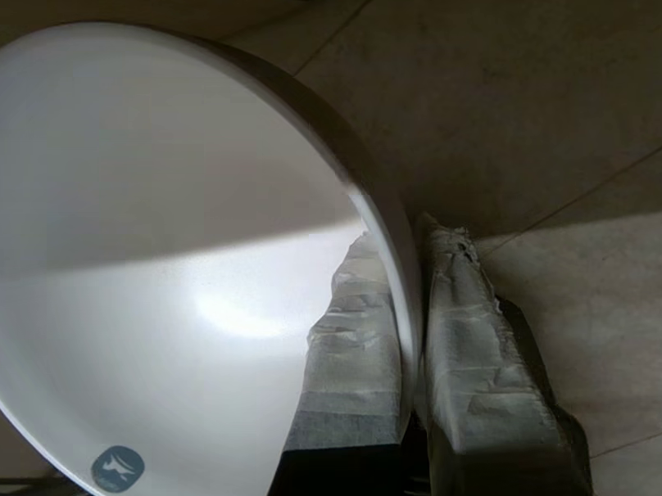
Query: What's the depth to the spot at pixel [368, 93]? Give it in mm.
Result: about 633 mm
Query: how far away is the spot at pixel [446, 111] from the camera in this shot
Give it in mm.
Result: about 613 mm
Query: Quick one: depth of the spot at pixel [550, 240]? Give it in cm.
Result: about 62.3 cm
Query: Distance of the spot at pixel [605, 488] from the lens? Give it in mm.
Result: about 710 mm
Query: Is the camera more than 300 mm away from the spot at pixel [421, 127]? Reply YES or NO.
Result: YES
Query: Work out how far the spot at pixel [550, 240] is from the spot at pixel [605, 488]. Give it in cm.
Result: about 38.4 cm
